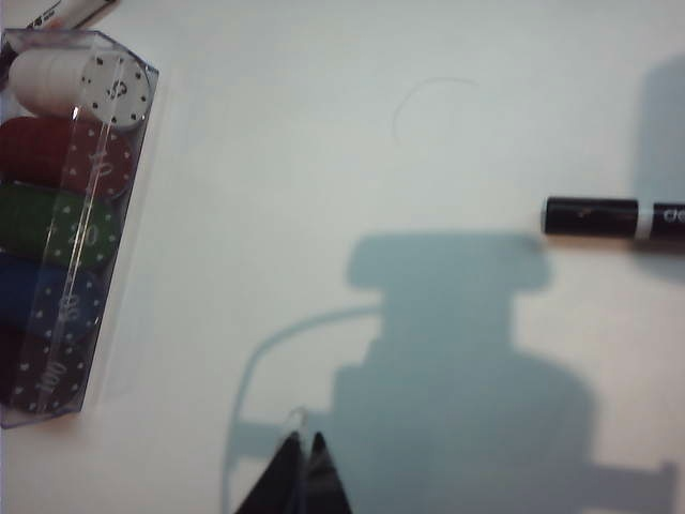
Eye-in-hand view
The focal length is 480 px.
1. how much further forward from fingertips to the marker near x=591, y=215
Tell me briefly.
10.2 cm more.
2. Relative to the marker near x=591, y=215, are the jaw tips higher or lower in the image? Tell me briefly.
The jaw tips are lower in the image.
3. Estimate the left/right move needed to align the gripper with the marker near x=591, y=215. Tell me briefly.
9.7 cm right, approximately.
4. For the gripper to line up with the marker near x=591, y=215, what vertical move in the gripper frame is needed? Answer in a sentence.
I'd say 0.6 cm up.
